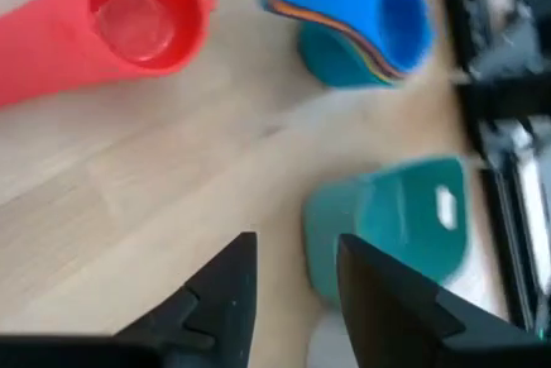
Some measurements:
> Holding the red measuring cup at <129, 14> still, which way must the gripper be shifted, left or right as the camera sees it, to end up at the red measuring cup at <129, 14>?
left
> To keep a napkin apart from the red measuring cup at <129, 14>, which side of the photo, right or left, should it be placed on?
right
